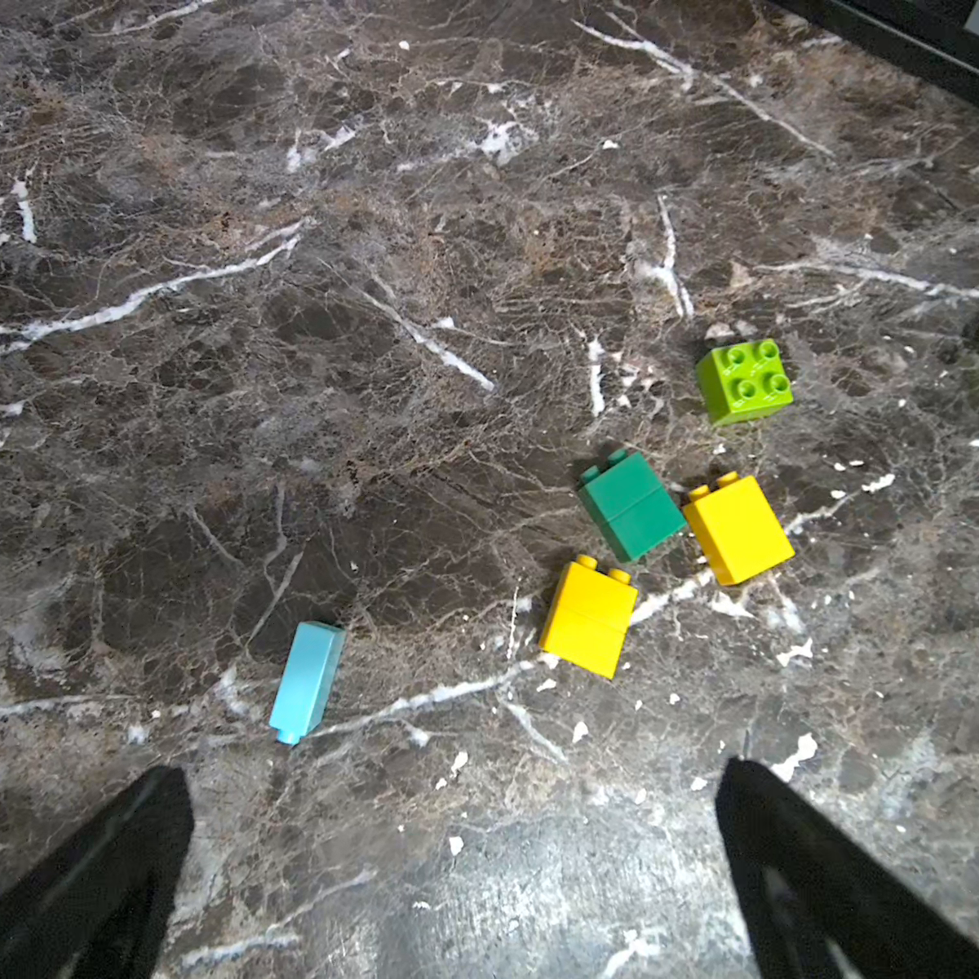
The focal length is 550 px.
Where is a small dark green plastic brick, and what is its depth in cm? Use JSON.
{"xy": [629, 507], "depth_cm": 25.3}
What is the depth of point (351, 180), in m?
0.309
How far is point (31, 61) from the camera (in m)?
0.326
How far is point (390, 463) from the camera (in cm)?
27.2
